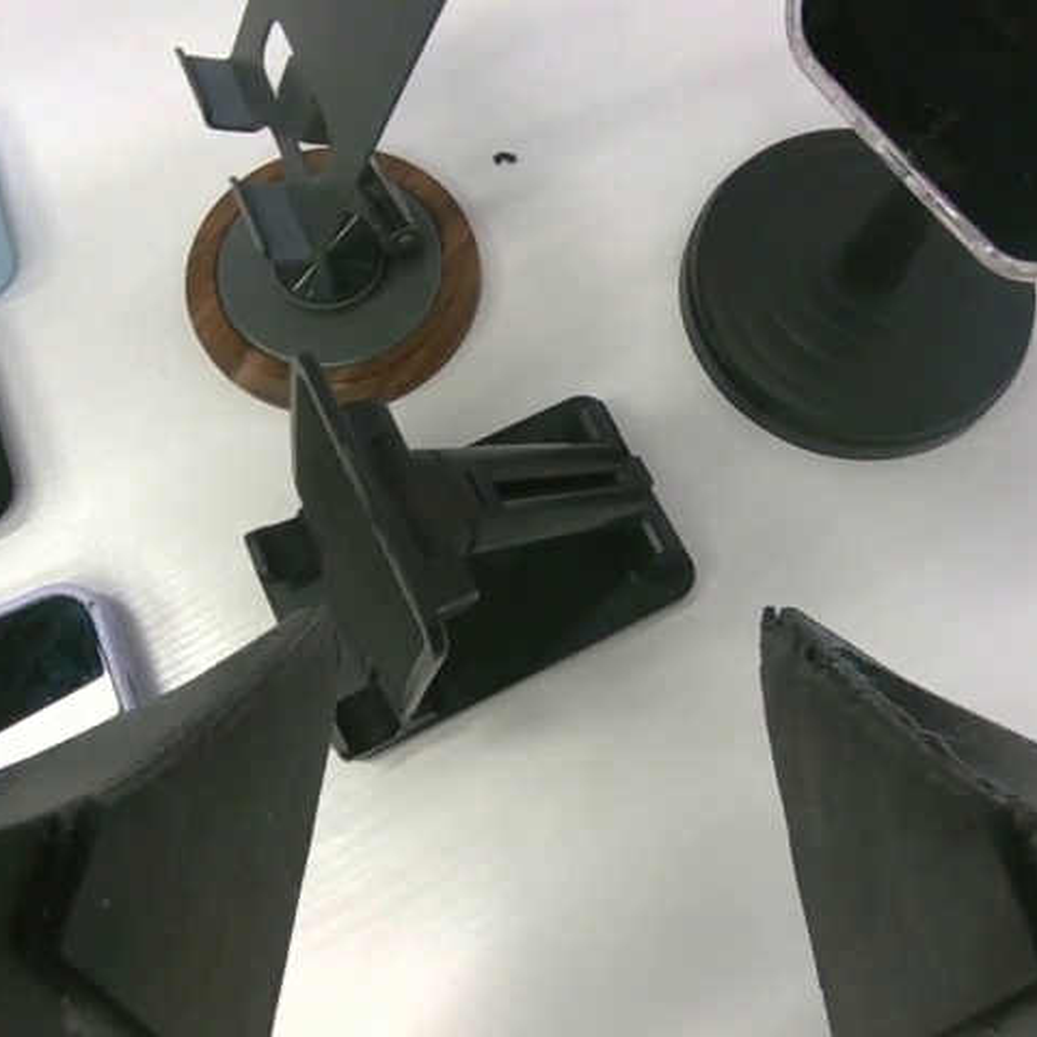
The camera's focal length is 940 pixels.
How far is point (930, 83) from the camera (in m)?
0.16
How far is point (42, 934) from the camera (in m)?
0.06
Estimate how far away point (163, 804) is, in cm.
8.4
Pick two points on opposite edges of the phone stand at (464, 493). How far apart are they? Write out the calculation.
True size ≈ 11.1 cm
Endpoints: (267, 590), (612, 421)
Apparent size = √((612 - 267)² + (590 - 421)²) = 384 px
